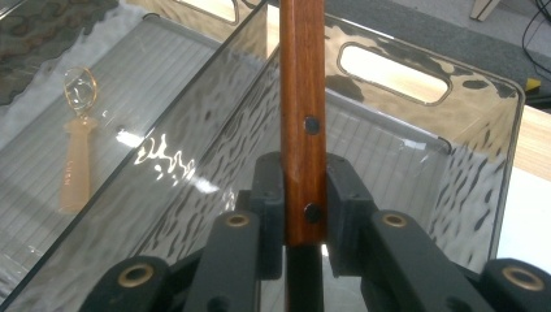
[request] Nearer to camera: the point at <302, 98>, or the spot at pixel <135, 164>?
[reply] I'd say the point at <302, 98>.
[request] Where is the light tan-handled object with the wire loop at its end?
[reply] In the clear grey tray on the left
[request] The spot at pixel <460, 143> nearer to the lens than the spot at pixel <416, 18>? True or false?
[reply] true
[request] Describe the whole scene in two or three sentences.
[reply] A black gripper holds a brown wooden handle with dark rivets upright in the middle of the view. Behind it are see-through grey plastic trays with a rippled pattern, and a tan-handled object with a wire loop lies in the left one. Part of a light wooden surface and a grey floor with a dark cable show at the right.
[request] Quick one: depth of the spot at pixel <31, 87>?
[reply] It's about 9.4 inches away.
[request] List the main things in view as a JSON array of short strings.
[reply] ["black gripper fingers", "brown wooden handle with rivets", "clear grey plastic trays", "tan-handled object with a wire loop", "light wooden surface", "grey floor", "dark cable"]
